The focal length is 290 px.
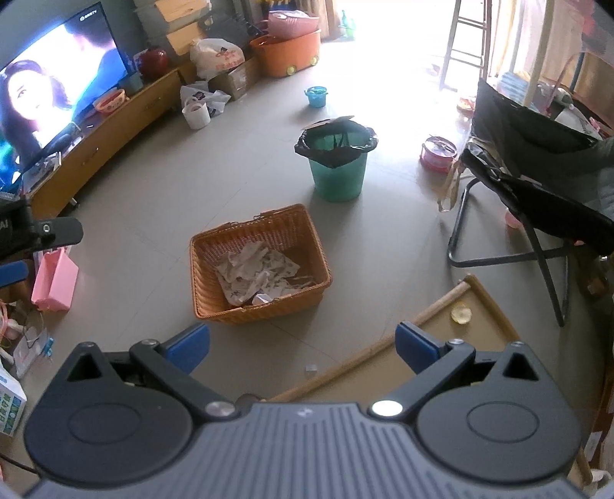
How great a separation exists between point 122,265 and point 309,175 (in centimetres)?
97.1

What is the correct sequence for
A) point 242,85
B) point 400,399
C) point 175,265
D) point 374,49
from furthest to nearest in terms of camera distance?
1. point 374,49
2. point 242,85
3. point 175,265
4. point 400,399

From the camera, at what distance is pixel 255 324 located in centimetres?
92.3

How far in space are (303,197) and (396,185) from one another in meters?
0.41

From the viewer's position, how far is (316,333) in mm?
882

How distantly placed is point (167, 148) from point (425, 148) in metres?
1.49

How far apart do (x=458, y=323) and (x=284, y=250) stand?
2.417 feet

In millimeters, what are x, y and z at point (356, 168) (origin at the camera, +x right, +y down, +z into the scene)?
(194, -331, 1003)

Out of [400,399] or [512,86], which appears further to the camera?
[512,86]

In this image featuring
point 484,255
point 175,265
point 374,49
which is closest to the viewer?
point 484,255

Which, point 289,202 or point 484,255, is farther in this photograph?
point 289,202

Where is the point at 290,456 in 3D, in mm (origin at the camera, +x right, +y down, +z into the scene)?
(-2, 36, 43)

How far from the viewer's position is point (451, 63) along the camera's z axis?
1418 mm

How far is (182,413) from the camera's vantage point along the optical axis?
52mm

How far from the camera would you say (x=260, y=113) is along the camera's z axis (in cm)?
162.6

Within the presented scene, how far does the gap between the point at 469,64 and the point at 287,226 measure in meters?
1.58

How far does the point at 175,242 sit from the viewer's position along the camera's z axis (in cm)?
116.9

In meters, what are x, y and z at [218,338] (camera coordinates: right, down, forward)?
(-0.287, 0.270, 0.908)

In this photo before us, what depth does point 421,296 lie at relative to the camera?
2.938 ft

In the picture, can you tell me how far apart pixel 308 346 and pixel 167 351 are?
0.81 metres

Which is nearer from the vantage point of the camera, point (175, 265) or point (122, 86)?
point (175, 265)

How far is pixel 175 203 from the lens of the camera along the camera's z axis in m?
1.30

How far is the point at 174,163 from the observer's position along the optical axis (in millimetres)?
1473
